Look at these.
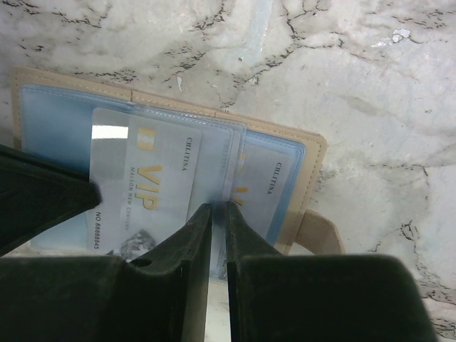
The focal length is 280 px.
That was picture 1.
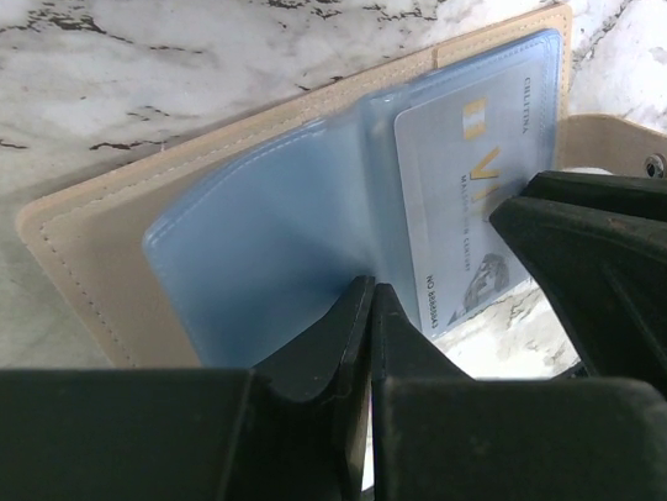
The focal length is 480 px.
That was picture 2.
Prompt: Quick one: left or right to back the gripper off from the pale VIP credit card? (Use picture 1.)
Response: Right.

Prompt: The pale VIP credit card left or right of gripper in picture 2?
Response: Right.

